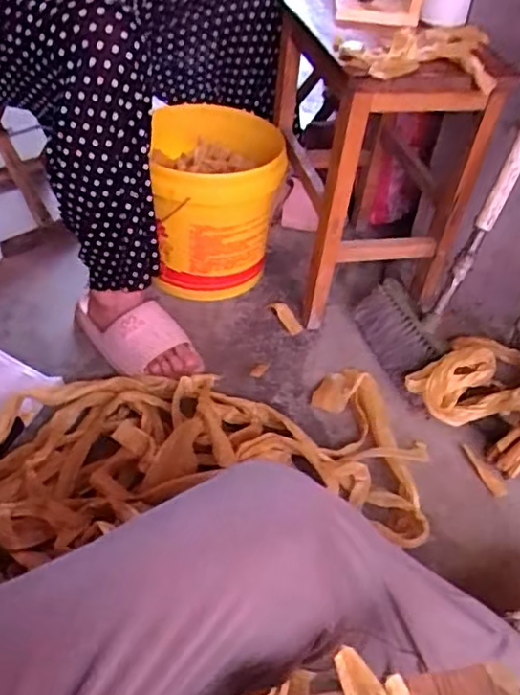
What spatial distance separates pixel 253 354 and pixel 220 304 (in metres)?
0.117

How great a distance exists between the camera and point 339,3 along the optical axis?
861 mm

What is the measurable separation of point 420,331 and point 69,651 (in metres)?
0.721

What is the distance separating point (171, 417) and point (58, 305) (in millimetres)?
301

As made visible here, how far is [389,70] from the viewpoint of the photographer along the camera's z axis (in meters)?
0.734

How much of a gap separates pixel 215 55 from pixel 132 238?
0.398 metres

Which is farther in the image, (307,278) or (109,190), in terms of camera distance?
(307,278)

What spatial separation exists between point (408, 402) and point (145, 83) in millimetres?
566

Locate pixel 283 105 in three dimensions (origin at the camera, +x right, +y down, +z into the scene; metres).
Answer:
(0.041, -0.421, 1.079)

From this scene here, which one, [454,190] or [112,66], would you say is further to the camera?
[454,190]

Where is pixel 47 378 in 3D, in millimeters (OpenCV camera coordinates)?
(-289, 42, 845)

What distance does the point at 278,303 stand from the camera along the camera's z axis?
3.410 ft

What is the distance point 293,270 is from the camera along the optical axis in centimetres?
113.7

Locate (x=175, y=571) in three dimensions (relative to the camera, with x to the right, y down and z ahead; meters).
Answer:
(-0.047, 0.126, 0.351)

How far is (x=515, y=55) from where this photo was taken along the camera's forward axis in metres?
0.856

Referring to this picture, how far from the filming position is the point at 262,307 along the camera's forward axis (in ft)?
3.444

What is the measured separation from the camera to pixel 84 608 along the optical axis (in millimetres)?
350

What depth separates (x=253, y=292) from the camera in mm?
1077

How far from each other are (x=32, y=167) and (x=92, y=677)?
109.5cm

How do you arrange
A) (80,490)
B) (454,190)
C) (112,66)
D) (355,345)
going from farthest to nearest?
(355,345) > (454,190) > (80,490) > (112,66)

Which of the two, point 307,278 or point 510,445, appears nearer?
point 510,445

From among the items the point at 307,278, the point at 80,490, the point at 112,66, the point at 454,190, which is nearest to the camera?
the point at 112,66

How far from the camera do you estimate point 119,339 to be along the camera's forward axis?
908 millimetres
